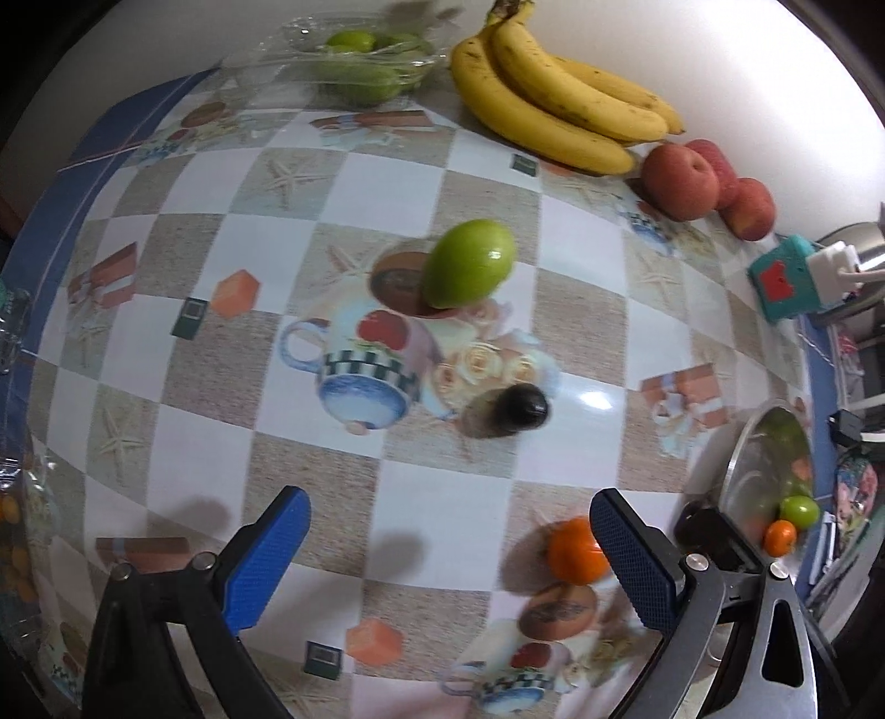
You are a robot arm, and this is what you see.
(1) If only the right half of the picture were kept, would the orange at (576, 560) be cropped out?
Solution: no
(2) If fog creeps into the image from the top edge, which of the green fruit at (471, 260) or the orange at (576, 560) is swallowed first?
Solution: the green fruit
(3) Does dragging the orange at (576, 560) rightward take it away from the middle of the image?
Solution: yes
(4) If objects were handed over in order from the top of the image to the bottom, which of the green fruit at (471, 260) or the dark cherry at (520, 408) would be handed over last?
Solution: the dark cherry
